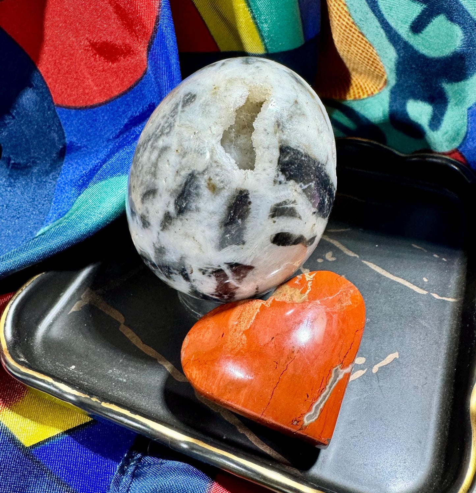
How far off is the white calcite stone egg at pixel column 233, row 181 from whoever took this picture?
Approximately 0.186 metres.
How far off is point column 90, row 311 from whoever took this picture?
Approximately 0.240 metres.
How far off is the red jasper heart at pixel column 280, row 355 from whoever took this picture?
Approximately 0.197 metres.
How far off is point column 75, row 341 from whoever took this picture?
Approximately 0.233 metres.
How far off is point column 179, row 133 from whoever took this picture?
Approximately 0.189 metres.
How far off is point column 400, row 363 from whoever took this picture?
Approximately 0.219 metres.
